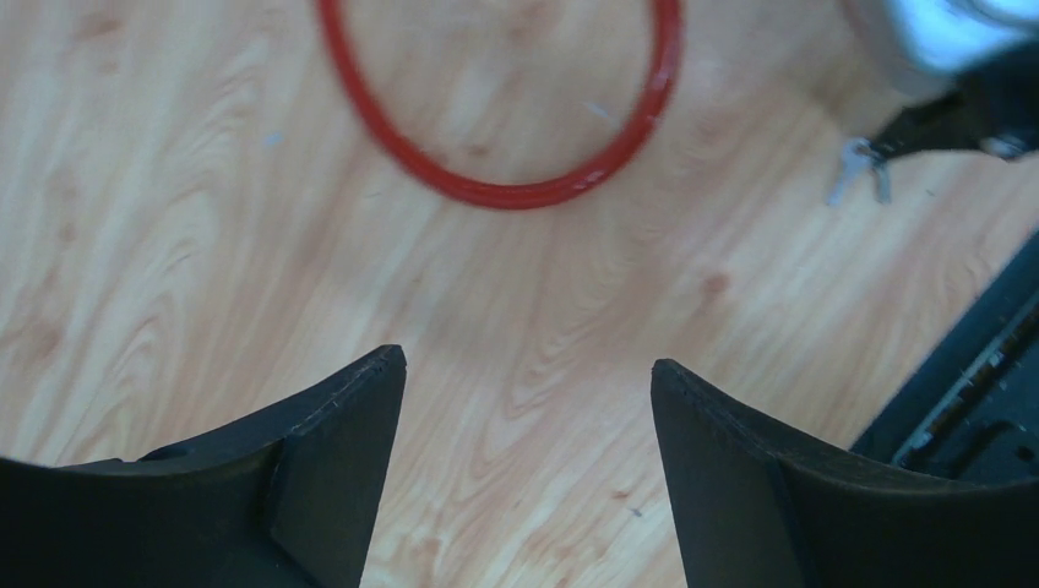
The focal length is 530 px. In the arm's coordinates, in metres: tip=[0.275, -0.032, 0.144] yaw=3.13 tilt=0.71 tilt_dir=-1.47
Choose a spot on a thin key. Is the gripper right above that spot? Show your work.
Thin key: pixel (857, 153)
Spot straight below the gripper: (555, 290)
Gap right in the picture ≈ 0.148 m
Gap up in the picture ≈ 0.074 m
Picture right, in the arm's axes = (cos(yaw), sin(yaw)) = (cos(3.13), sin(3.13)) = (-1.000, 0.012)
Picture up, in the arm's axes = (-sin(yaw), cos(yaw)) = (-0.012, -1.000)
Move = gap right · picture right + gap up · picture up = 0.148 · (-1.000, 0.012) + 0.074 · (-0.012, -1.000) = (-0.149, -0.072) m
Goal = tip + move = (0.275, -0.032) + (-0.149, -0.072) = (0.126, -0.104) m
Length of the move = √((-0.149)² + (-0.072)²) = 0.165 m
Lined up (within 0.02 m)? 0.165 ≥ 0.02, so no
